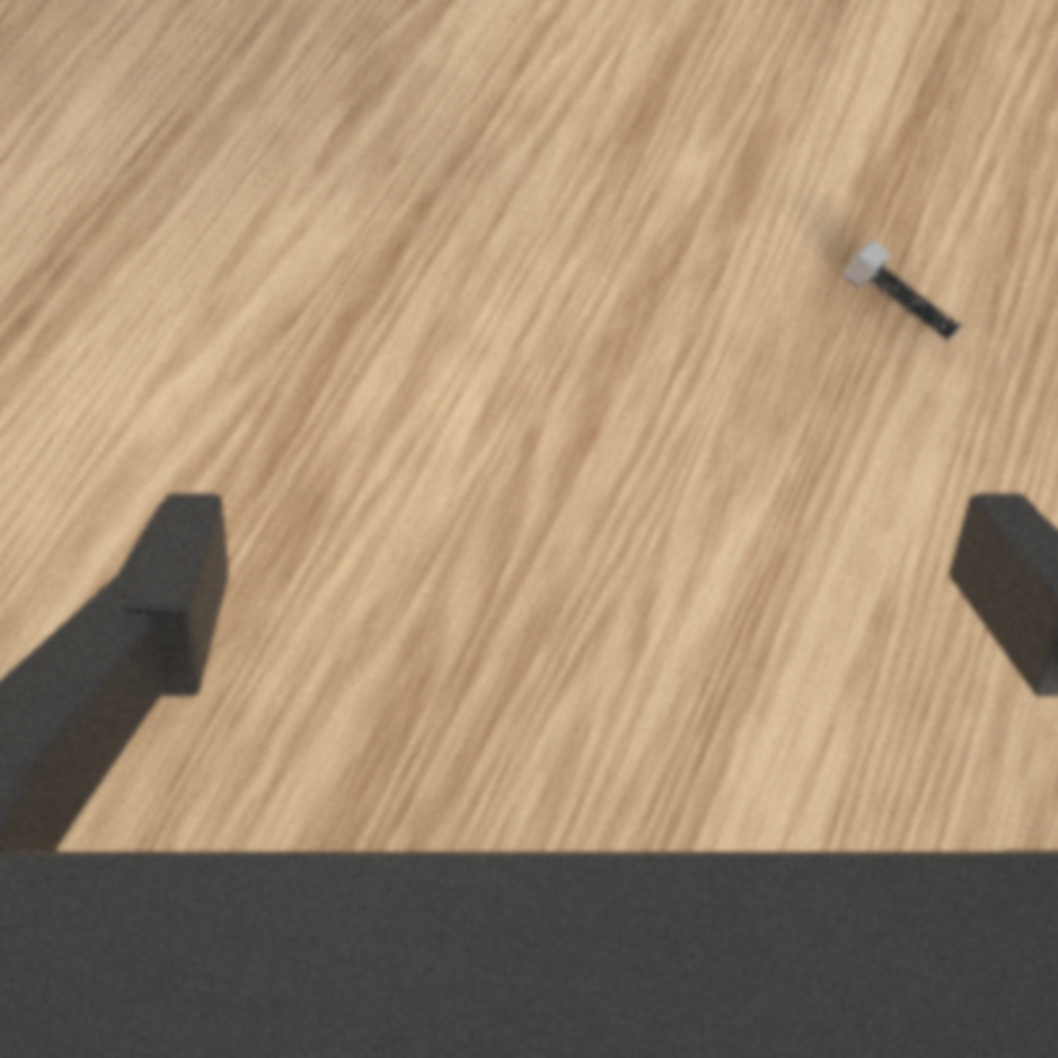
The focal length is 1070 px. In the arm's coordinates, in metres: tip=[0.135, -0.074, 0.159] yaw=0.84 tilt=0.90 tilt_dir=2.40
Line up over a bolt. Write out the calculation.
Bolt: at (896, 288)
Going straight down, the gripper lands at: (535, 632)
Gap right in the image ≈ 0.080 m
Gap up in the image ≈ 0.072 m
Image right, in the arm's axes = (cos(yaw), sin(yaw)) = (cos(0.84), sin(0.84)) = (0.667, 0.745)
Image up, in the arm's axes = (-sin(yaw), cos(yaw)) = (-0.745, 0.667)
Move = gap right × image right + gap up × image up = 0.080 × (0.667, 0.745) + 0.072 × (-0.745, 0.667) = (0.000, 0.108) m
New position = tip + move = (0.135, -0.074) + (0.000, 0.108) = (0.135, 0.034) m
Distance to move = √(0.000² + 0.108²) = 0.108 m
Lined up before moving (within 0.02 m)? 0.108 ≥ 0.02, so no
